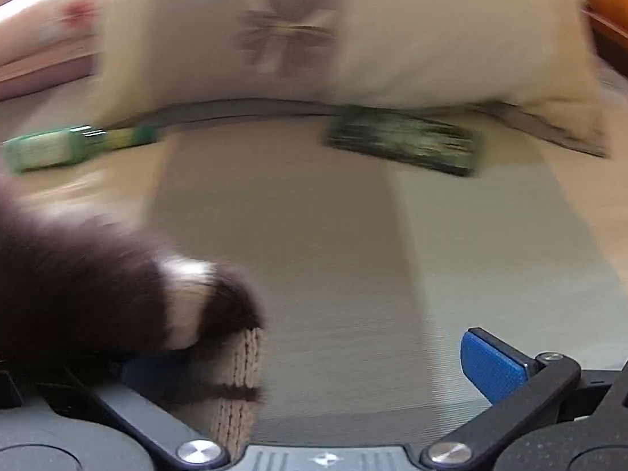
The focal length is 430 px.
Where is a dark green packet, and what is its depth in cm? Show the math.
Position in the image: (403, 138)
Edges: (331, 121), (478, 155)
Size in pixels = sqrt((478 - 331)^2 + (155 - 121)^2) = 151 px
Physical size: about 15.8 cm
Distance = focal length * physical size / size in pixels = 430 * 15.8 / 151 = 45.0 cm
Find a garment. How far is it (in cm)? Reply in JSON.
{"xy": [27, 272], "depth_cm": 9.9}
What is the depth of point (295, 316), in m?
0.285
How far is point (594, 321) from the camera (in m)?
0.258
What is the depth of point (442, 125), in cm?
43.7
